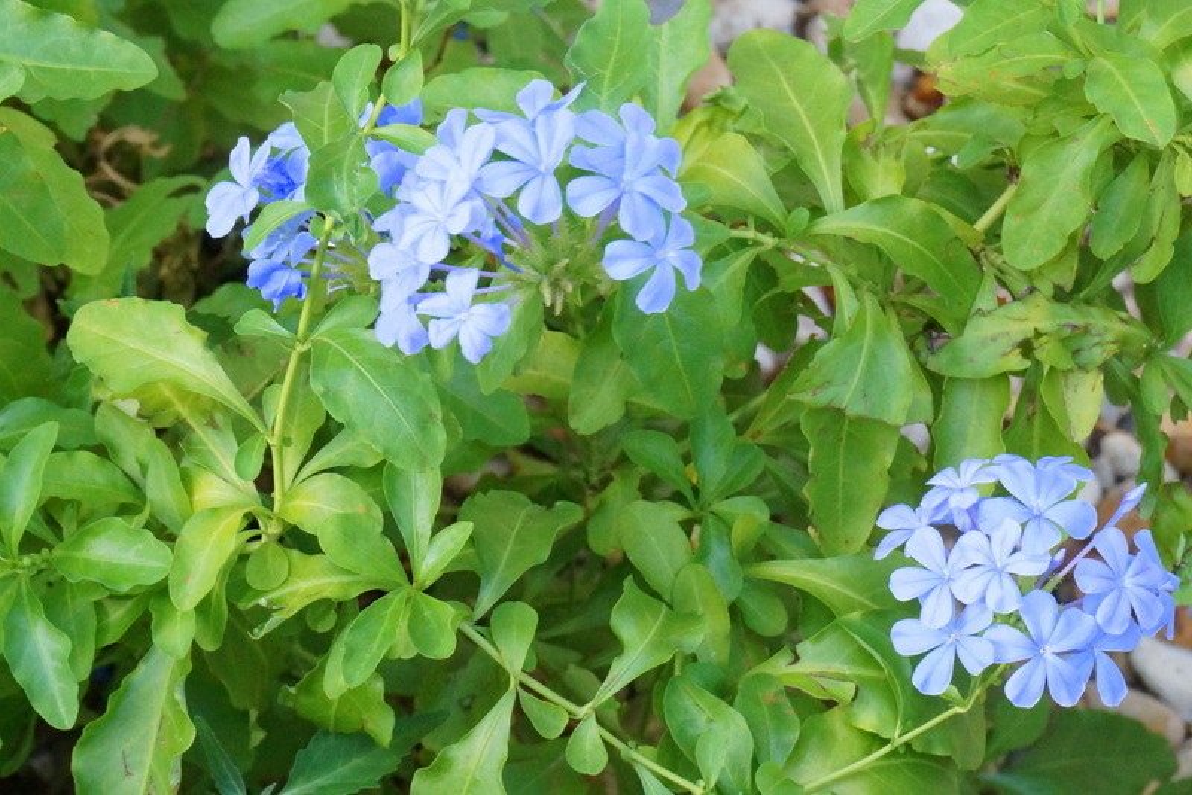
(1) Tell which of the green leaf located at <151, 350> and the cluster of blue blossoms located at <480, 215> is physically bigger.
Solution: cluster of blue blossoms
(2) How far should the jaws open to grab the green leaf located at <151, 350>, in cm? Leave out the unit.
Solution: 2.4
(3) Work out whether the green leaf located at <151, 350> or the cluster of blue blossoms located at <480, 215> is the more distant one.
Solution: green leaf
